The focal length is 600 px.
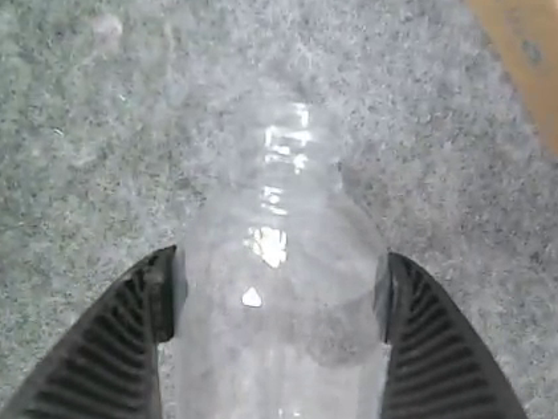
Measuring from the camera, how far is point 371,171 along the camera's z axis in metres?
0.200

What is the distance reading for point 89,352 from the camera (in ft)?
0.326

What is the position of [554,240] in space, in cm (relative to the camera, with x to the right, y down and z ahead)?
(9.7, 1.1, 20.9)

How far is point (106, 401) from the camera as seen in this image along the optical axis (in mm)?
94

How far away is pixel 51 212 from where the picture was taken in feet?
0.650

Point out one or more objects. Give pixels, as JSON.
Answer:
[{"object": "clear bottle", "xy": [280, 309]}]

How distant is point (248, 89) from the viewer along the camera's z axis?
191mm

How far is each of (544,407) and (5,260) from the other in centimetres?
19.8

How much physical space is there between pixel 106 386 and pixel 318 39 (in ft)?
0.429

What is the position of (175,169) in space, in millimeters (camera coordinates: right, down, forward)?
(-34, -13, 196)

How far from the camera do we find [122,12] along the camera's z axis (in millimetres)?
185

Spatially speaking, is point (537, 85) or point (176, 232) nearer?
point (537, 85)

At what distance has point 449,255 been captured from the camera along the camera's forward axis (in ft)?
0.683

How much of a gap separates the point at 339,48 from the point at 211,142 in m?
0.052

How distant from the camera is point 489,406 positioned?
8.9 cm
